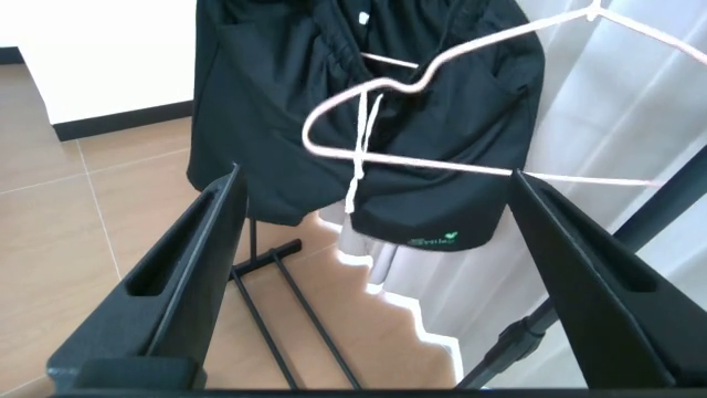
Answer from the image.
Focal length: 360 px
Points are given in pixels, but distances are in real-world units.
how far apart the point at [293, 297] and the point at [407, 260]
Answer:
1.4 ft
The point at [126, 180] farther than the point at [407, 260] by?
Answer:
0.8 ft
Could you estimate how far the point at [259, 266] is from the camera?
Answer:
4.5 ft
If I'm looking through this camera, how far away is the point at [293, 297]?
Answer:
4.3 ft
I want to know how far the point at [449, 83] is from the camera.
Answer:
1.6 ft
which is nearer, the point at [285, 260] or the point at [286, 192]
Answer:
the point at [286, 192]
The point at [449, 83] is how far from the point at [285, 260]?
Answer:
3.6 ft
